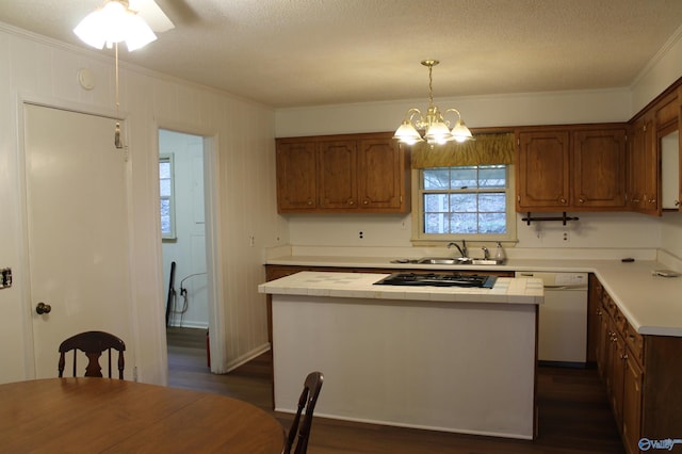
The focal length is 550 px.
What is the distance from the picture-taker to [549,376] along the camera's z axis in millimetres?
4484

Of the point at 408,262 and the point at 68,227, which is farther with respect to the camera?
the point at 408,262

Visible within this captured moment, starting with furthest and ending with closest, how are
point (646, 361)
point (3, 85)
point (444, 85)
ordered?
point (444, 85)
point (3, 85)
point (646, 361)

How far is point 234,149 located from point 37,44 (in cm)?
205

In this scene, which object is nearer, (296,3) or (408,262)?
(296,3)

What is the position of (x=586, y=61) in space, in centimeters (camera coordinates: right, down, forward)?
(176, -119, 393)

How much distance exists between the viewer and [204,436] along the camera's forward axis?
5.88 ft

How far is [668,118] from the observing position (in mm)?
3463

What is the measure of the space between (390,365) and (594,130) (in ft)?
9.57

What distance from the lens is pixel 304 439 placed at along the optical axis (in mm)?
1716

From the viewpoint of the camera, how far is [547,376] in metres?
4.48

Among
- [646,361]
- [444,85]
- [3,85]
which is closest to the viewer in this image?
[646,361]

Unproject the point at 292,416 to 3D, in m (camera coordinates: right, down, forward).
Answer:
(-0.33, 1.28, 3.71)

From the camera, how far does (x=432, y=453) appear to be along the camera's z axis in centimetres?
315

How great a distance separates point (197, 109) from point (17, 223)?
1.84m

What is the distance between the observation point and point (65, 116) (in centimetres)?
329

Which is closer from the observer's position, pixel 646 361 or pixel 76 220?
pixel 646 361

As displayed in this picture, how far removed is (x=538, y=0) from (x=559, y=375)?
121 inches

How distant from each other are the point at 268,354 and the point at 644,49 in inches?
157

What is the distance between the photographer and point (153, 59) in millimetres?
3654

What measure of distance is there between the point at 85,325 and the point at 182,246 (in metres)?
3.01

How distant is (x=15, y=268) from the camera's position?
298cm

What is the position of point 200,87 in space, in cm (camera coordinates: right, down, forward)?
(-114, -113, 448)
